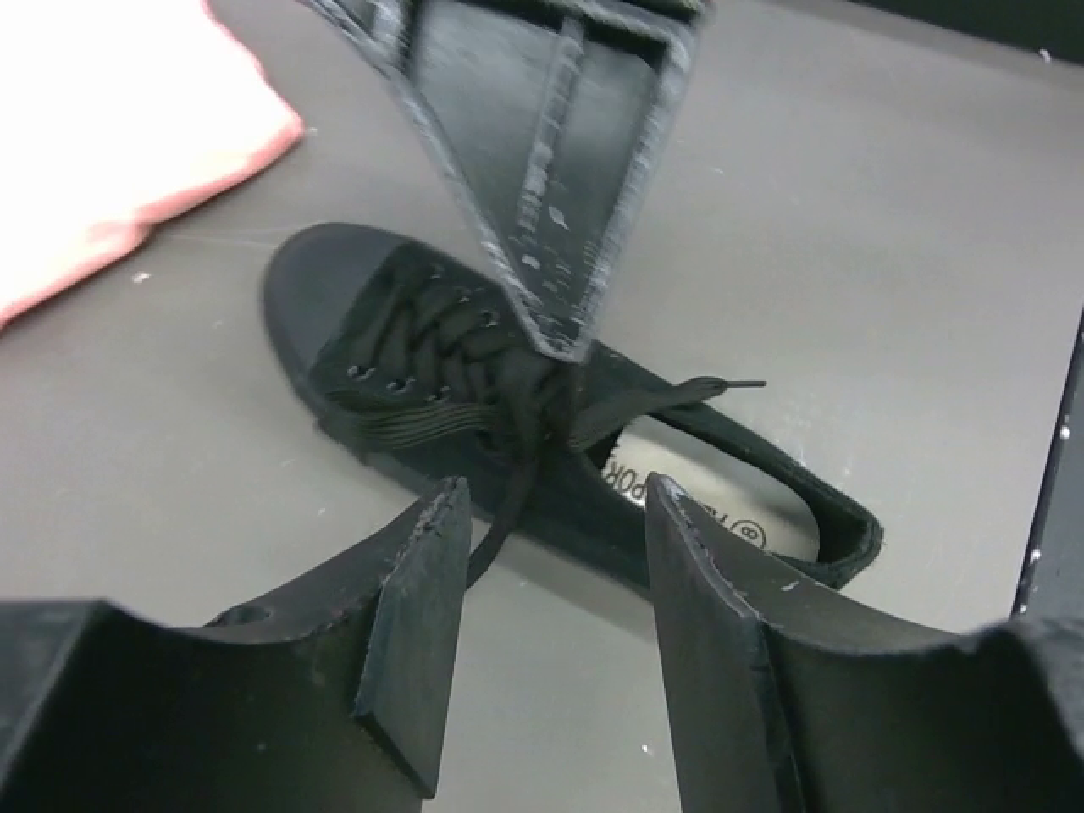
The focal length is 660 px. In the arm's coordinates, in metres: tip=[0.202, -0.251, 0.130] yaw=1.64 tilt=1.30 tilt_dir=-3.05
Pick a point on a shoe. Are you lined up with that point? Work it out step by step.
Shoe: at (400, 346)
Spot straight below the gripper: (578, 570)
Gap right in the image ~ -0.062 m
Gap up in the image ~ 0.074 m
Image right, in the arm's axes = (cos(yaw), sin(yaw)) = (cos(1.64), sin(1.64)) = (-0.069, 0.998)
Image up, in the arm's axes = (-sin(yaw), cos(yaw)) = (-0.998, -0.069)
Move = gap right * image right + gap up * image up = -0.062 * (-0.069, 0.998) + 0.074 * (-0.998, -0.069) = (-0.070, -0.067) m
New position = tip + move = (0.202, -0.251) + (-0.070, -0.067) = (0.132, -0.318) m
Distance to move = sqrt((-0.070)**2 + (-0.067)**2) = 0.097 m
Lined up (within 0.02 m)? 0.097 >= 0.02, so no
